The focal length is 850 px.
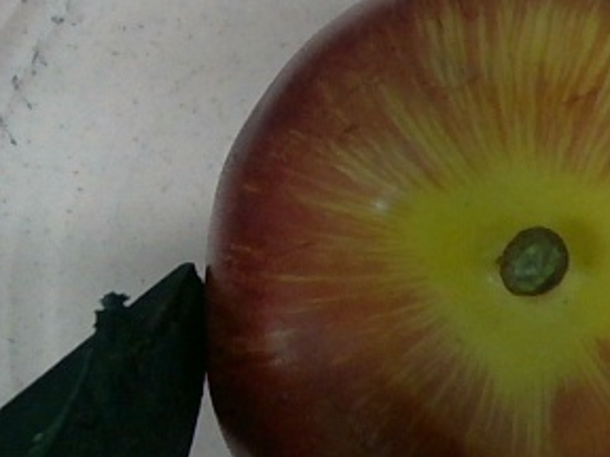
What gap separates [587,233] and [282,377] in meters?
0.03

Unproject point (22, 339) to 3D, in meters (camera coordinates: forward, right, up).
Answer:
(0.158, -0.048, -0.019)

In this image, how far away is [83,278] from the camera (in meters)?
0.16

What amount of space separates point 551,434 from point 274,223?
3.4cm

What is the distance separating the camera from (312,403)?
8.5 cm

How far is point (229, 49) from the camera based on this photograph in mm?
159

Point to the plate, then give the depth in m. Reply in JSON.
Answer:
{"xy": [47, 53], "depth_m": 0.159}

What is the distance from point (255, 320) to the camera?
8.8 cm

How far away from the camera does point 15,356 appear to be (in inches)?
6.20

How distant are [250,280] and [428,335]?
0.75 inches

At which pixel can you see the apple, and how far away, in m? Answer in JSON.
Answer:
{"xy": [555, 293], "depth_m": 0.080}

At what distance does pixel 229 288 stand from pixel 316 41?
0.092ft

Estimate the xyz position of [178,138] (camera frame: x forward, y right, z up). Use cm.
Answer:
(15.9, -2.2, 1.7)

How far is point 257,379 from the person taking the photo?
0.09 meters

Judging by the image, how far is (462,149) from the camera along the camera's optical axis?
0.266 feet

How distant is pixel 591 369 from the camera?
78 mm
